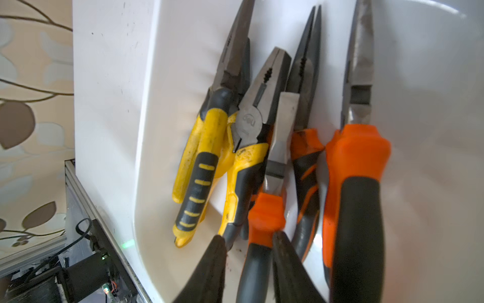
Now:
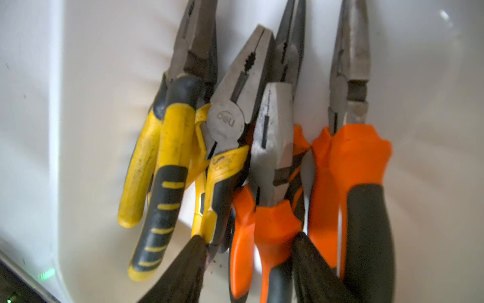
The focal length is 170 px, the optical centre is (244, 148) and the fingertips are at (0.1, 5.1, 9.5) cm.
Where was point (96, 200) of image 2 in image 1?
[159, 182]
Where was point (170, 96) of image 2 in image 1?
[210, 103]
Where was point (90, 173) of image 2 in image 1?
[157, 161]
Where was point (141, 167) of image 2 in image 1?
[189, 157]
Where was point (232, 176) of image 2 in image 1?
[251, 167]
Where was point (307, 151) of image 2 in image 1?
[321, 151]
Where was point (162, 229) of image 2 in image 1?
[197, 198]
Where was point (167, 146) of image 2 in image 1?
[204, 138]
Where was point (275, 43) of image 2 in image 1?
[293, 59]
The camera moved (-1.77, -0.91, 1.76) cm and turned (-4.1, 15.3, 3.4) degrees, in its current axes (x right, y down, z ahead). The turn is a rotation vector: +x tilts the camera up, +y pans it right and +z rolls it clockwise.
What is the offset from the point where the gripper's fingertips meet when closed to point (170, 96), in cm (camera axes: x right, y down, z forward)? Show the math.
Same point in image 1: (210, 103)
Lens distortion: small, but non-square pixels can throw off triangulation
Depth ~ 8.0 cm
Right of the camera = (x - centre x) * depth / focal length = (170 - 244) * 8.0 / 170 = -3.5 cm
Down from the camera = (y - centre y) * depth / focal length = (96 - 148) * 8.0 / 170 = -2.4 cm
From the fingertips = (right, down, depth) - fingertips = (-3.5, -2.4, 8.0) - (0.1, 5.1, 9.5) = (-3.6, -7.5, -1.5) cm
Is that point where the fingertips would close? no
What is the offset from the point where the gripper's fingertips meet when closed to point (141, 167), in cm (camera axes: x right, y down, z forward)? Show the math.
Same point in image 1: (189, 157)
Lens distortion: small
Without the rotation = (189, 157) rotated by (4.1, -15.3, -3.4) degrees = (133, 150)
Disparity in y = 150 - 167 = -17 px
Pixels from centre = 150 - 148 = 2 px
Depth = (focal length * move down - pixels from centre * move ahead) / disparity = (170 * (-0.91) - 2 * 1.76) / (-17) = (-154.7 - 3.52) / (-17) = -158.22 / (-17) = 9.3 cm
Right of the camera = (x - centre x) * depth / focal length = (141 - 244) * 9.3 / 170 = -5.6 cm
Down from the camera = (y - centre y) * depth / focal length = (167 - 148) * 9.3 / 170 = 1.0 cm
From the fingertips = (right, down, depth) - fingertips = (-5.6, 1.0, 9.3) - (0.1, 5.1, 9.5) = (-5.7, -4.1, -0.2) cm
Is that point where the fingertips would close? no
